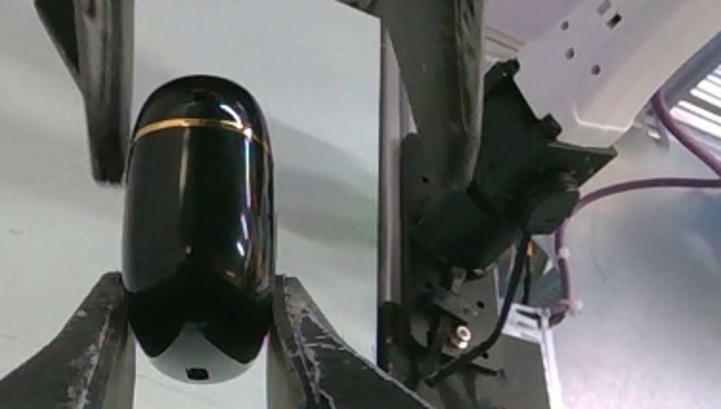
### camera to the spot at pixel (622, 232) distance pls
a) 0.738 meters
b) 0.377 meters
a)

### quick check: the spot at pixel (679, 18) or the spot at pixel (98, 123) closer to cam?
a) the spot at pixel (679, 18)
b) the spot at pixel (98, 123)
b)

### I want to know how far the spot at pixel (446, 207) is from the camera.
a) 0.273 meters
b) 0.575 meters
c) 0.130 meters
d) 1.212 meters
b)

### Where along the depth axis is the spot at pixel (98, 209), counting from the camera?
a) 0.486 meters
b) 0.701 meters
a)

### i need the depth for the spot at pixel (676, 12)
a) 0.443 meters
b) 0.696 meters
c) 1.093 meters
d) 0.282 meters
a)

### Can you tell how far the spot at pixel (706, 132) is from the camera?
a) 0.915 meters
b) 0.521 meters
a)

